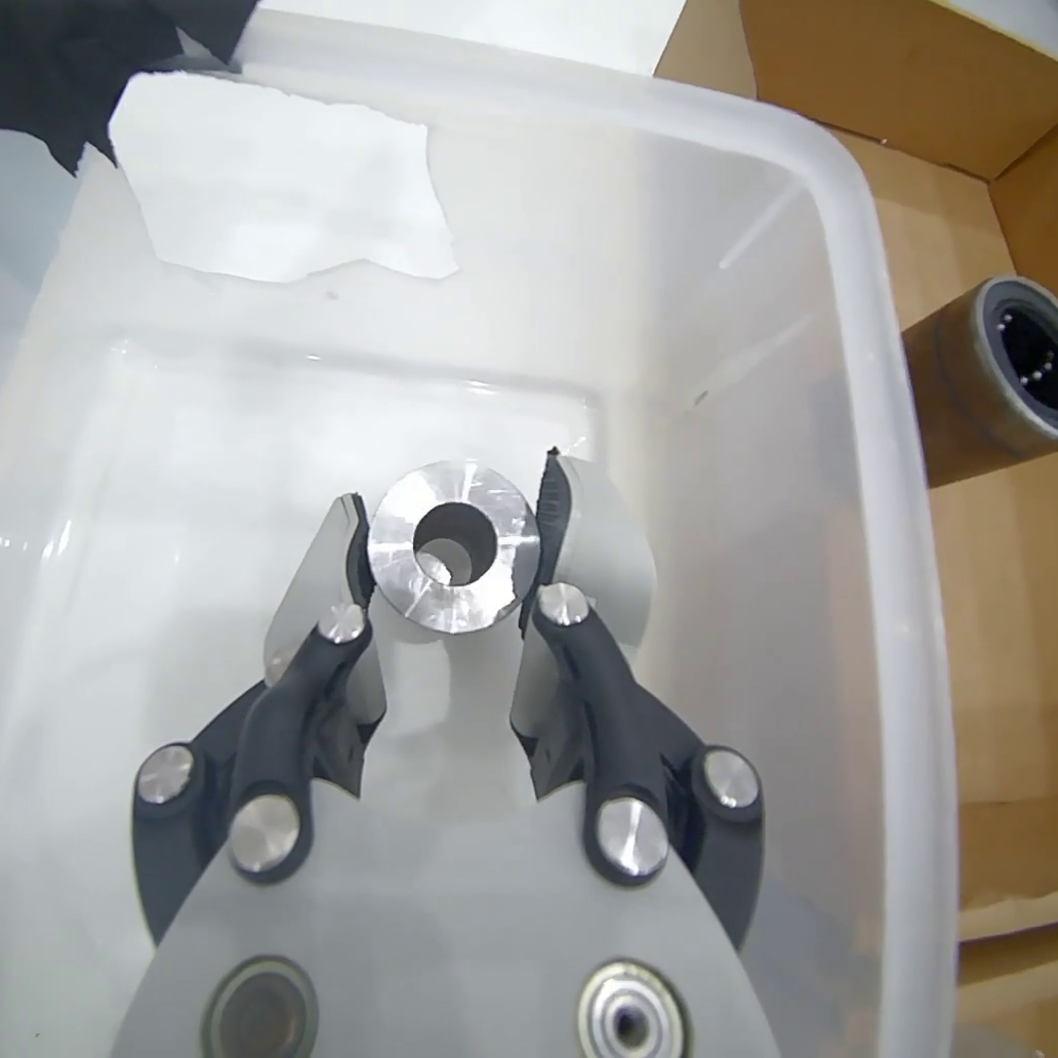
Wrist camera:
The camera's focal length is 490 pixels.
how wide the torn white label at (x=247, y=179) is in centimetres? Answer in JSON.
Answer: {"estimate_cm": 7.0}
